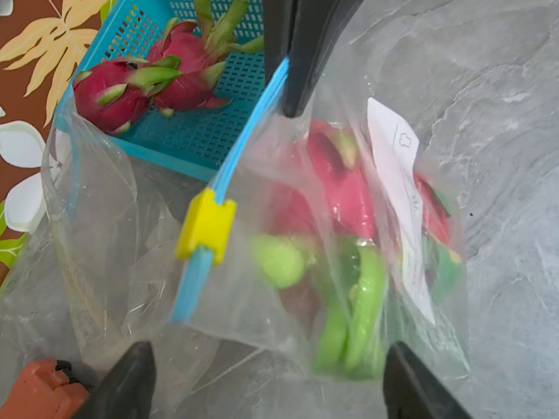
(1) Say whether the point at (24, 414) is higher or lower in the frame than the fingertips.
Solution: lower
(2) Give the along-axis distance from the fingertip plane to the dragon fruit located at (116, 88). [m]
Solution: around 0.354 m
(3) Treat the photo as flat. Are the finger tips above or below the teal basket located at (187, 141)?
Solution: below
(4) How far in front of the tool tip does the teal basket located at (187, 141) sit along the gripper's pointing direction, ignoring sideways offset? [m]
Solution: around 0.417 m
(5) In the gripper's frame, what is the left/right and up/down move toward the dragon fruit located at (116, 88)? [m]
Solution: 0.177 m left and 0.031 m down
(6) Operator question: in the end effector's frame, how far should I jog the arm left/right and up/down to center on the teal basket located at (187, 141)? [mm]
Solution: 114 mm left and 124 mm down
